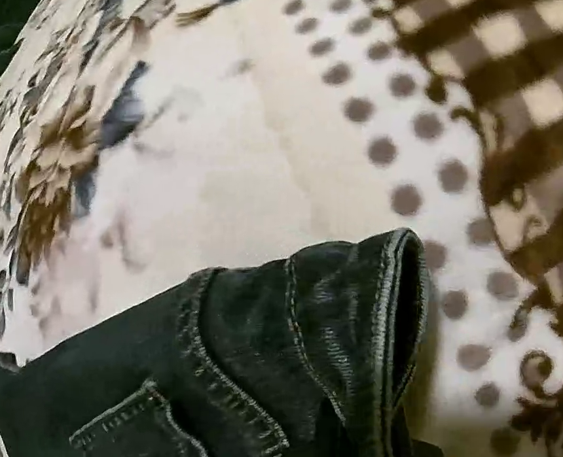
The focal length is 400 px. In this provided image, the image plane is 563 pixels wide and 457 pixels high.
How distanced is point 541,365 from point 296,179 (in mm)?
122

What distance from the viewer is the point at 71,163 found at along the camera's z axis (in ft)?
0.978

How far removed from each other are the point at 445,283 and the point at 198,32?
22.2cm

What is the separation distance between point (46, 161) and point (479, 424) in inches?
15.42

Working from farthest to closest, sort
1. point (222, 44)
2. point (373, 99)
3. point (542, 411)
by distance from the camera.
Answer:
point (222, 44) > point (373, 99) > point (542, 411)

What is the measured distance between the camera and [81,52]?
370 millimetres

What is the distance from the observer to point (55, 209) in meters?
0.295

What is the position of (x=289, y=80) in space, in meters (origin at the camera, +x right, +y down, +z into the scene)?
(0.001, -0.073, 0.191)

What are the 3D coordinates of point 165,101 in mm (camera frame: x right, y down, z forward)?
(-75, -82, 241)

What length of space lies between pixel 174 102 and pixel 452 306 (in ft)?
0.640

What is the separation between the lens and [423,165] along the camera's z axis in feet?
0.483

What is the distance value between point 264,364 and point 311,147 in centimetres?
9.3

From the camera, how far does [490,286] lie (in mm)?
124

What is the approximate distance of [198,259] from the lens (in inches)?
7.59

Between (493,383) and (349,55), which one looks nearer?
(493,383)

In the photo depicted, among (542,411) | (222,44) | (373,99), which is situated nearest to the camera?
(542,411)

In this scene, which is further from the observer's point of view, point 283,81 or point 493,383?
point 283,81

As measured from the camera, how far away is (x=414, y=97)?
0.155 meters

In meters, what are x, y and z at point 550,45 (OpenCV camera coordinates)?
(0.101, -0.081, 0.125)

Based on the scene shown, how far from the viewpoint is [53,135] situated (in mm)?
343

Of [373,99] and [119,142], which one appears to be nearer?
[373,99]

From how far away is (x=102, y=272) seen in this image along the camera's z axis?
235 millimetres

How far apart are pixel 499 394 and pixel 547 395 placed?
0.017 m
